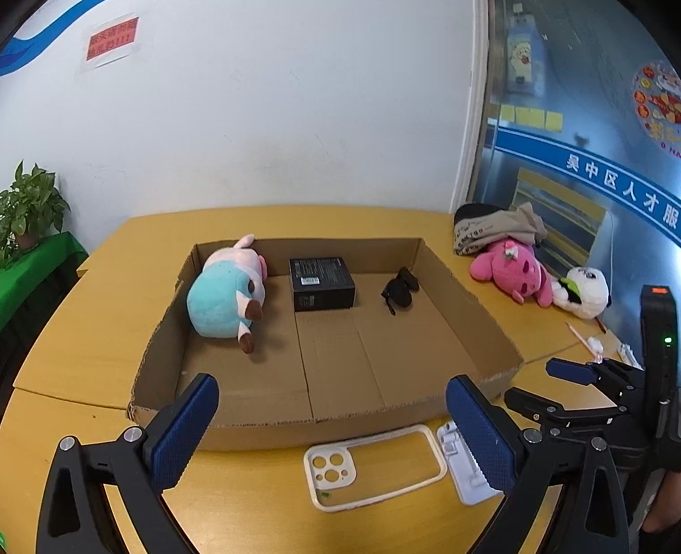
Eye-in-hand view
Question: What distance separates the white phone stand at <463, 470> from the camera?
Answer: approximately 21.5 cm

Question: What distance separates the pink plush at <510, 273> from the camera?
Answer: approximately 52.7 cm

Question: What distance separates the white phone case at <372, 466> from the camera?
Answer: approximately 23.2 cm

